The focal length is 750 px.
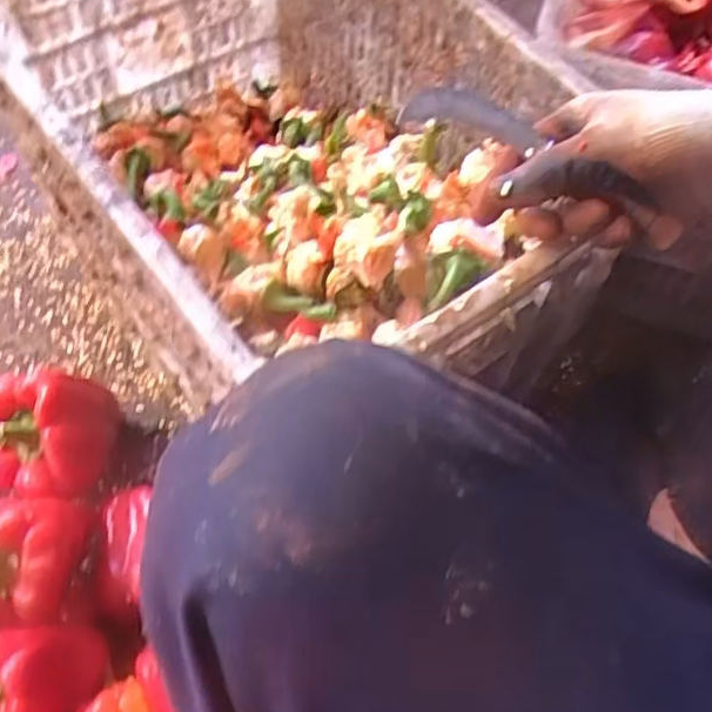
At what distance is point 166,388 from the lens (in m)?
0.721

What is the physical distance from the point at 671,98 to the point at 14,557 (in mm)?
645

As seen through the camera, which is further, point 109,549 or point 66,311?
point 66,311

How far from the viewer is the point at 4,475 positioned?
1.934 feet

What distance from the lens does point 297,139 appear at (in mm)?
755

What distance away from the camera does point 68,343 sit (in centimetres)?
75.2

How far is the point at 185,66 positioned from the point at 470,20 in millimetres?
318

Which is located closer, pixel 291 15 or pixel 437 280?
pixel 437 280

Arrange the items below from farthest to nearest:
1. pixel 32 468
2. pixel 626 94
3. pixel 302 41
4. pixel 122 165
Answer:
pixel 302 41, pixel 122 165, pixel 626 94, pixel 32 468

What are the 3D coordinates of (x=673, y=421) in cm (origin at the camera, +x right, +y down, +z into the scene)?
(27.0, 5.6, 64.0)

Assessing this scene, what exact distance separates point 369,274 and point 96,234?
0.767ft

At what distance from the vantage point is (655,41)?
2.016ft

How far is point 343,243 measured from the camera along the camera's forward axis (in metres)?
0.550

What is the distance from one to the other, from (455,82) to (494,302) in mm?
191

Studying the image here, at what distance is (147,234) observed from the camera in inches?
19.07

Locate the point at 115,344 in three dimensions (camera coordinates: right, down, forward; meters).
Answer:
(-0.241, -0.011, 0.755)

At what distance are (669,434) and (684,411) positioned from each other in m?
0.023

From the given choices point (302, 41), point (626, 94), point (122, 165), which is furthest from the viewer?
point (302, 41)

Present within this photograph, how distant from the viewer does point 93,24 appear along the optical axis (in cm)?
71.4

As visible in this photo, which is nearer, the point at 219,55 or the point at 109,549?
the point at 109,549

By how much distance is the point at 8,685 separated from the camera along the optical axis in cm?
53.4

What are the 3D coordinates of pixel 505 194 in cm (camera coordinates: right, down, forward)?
(12.1, -13.0, 61.2)

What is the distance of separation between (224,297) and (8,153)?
39.0 centimetres
